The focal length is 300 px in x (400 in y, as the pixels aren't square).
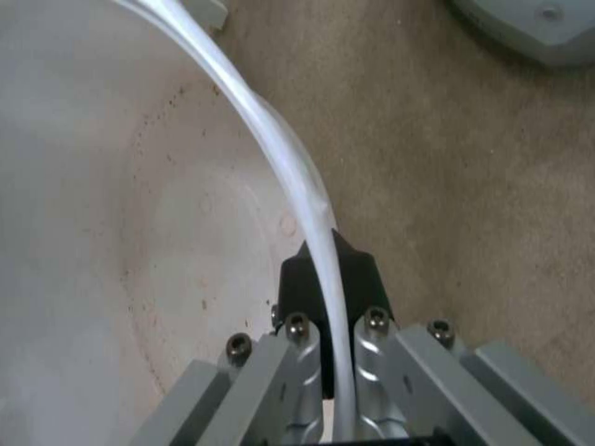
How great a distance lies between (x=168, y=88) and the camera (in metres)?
0.186

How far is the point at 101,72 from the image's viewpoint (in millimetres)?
177

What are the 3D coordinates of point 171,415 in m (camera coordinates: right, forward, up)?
(-0.029, 0.070, -0.033)

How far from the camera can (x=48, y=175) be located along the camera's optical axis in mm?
187

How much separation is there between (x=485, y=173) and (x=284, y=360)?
2.015 ft

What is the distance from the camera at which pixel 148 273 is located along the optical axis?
214 mm

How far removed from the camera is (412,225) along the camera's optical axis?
0.638 m

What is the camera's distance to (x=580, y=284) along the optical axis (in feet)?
1.680

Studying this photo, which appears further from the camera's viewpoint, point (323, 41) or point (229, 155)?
point (323, 41)

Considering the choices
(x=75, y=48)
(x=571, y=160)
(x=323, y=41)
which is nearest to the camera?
(x=75, y=48)

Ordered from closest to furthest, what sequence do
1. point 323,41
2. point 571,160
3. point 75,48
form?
point 75,48, point 571,160, point 323,41

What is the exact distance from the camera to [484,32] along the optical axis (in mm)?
565

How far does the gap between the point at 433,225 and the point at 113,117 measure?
0.582 m

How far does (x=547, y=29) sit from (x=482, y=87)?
5.26 inches

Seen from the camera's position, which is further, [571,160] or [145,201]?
[571,160]

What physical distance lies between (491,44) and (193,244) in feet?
2.017

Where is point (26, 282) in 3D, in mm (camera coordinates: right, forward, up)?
(-167, 186, -28)

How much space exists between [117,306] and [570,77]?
0.690 m

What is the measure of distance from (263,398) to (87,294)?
190mm

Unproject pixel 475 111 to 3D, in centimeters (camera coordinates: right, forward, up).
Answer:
(34.0, 57.5, 15.9)

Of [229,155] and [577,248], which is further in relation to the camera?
[577,248]

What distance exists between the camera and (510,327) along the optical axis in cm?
55.9

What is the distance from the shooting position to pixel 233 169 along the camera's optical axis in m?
0.195
